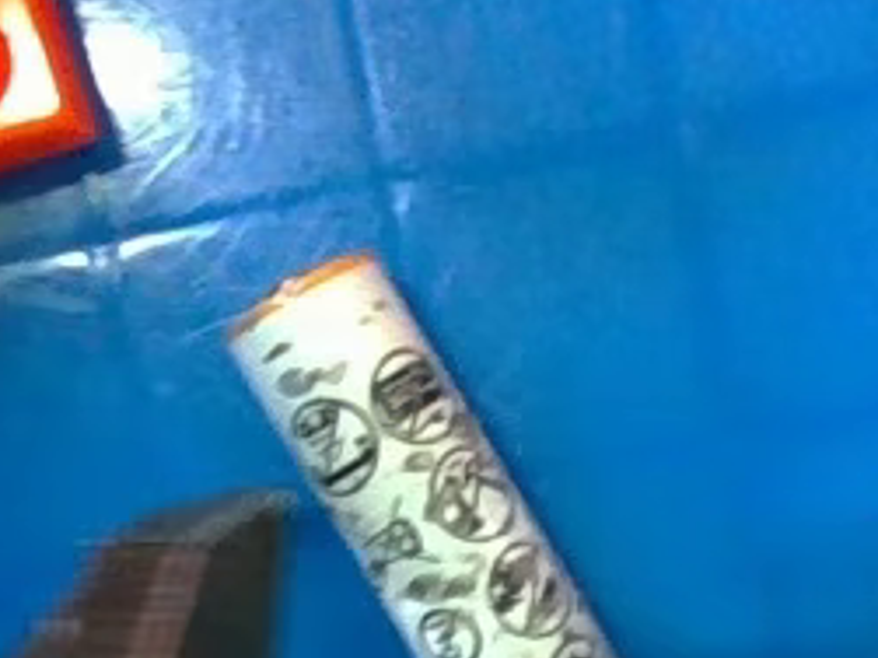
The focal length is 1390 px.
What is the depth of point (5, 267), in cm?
11.7
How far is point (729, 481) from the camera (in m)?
0.123
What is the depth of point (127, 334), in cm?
11.9
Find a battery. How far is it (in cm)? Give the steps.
Position in the image: (439, 547)
Endpoints: (375, 590), (522, 501)
Size in pixels = √((522 − 375)² + (590 − 501)²) = 172 px
Actual size ≈ 1.4 cm
Depth = focal length × actual size ÷ size in pixels = 1390 × 1.4 ÷ 172 = 11.3 cm
